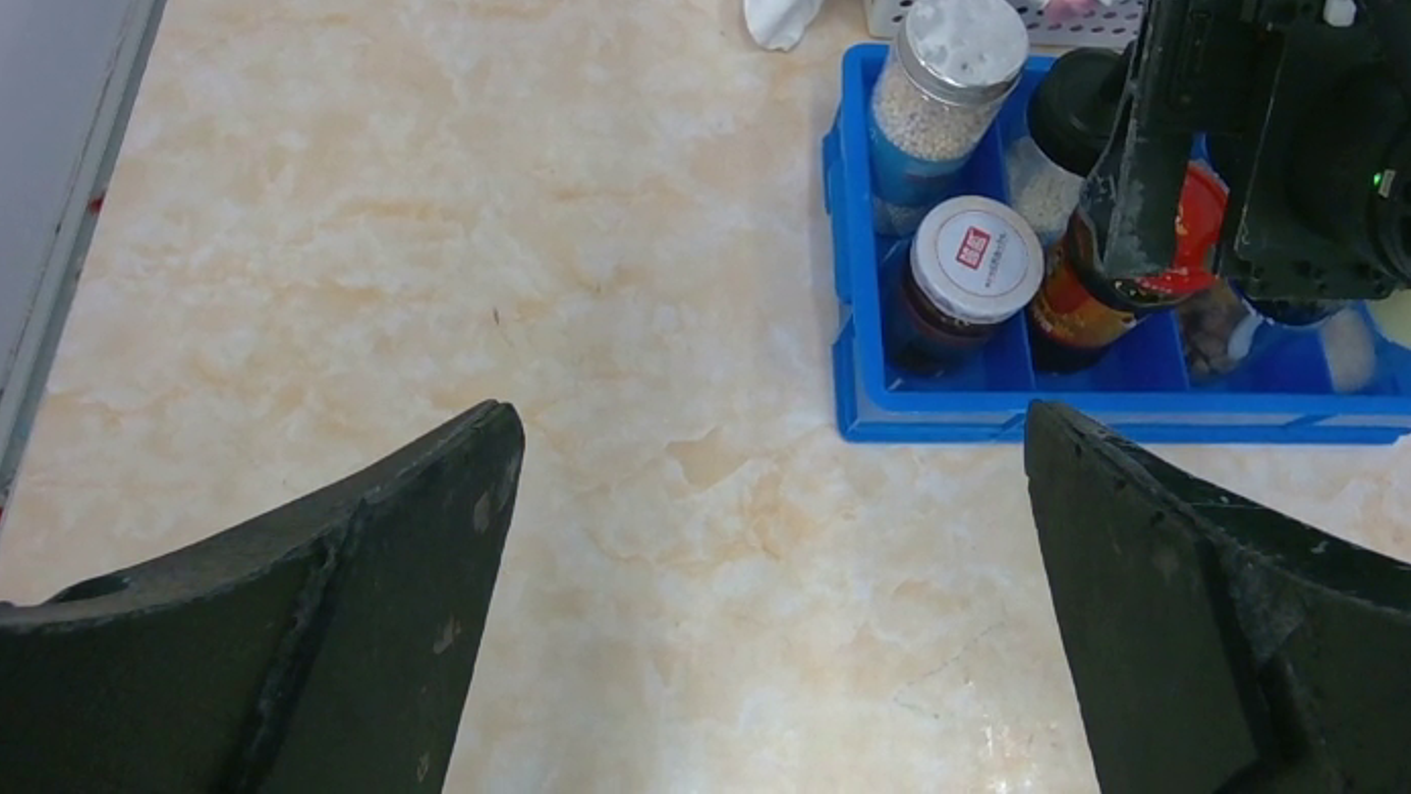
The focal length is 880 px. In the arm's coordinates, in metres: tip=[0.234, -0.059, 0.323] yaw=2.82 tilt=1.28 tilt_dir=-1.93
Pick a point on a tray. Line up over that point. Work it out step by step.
Tray: at (1273, 406)
Spot straight below the gripper: (681, 591)
Offset right in the picture ≈ 0.274 m
Offset up in the picture ≈ 0.080 m
Picture right, in the arm's axes = (cos(yaw), sin(yaw)) = (cos(2.82), sin(2.82)) = (-0.949, 0.316)
Picture up, in the arm's axes = (-sin(yaw), cos(yaw)) = (-0.316, -0.949)
Move = offset right × picture right + offset up × picture up = 0.274 × (-0.949, 0.316) + 0.080 × (-0.316, -0.949) = (-0.285, 0.011) m
New position = tip + move = (0.234, -0.059) + (-0.285, 0.011) = (-0.051, -0.048) m
Length of the move = √((-0.285)² + 0.011²) = 0.285 m
Lined up to begin with (within 0.02 m)? 0.285 ≥ 0.02, so no
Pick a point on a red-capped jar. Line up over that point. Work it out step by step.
Red-capped jar: at (1088, 306)
Spot straight below the gripper: (681, 591)
Offset right in the picture ≈ 0.183 m
Offset up in the picture ≈ 0.124 m
Picture right, in the arm's axes = (cos(yaw), sin(yaw)) = (cos(2.82), sin(2.82)) = (-0.949, 0.316)
Picture up, in the arm's axes = (-sin(yaw), cos(yaw)) = (-0.316, -0.949)
Move = offset right × picture right + offset up × picture up = 0.183 × (-0.949, 0.316) + 0.124 × (-0.316, -0.949) = (-0.213, -0.060) m
New position = tip + move = (0.234, -0.059) + (-0.213, -0.060) = (0.021, -0.119) m
Length of the move = √((-0.213)² + (-0.060)²) = 0.221 m
Lined up to begin with (within 0.02 m)? 0.221 ≥ 0.02, so no
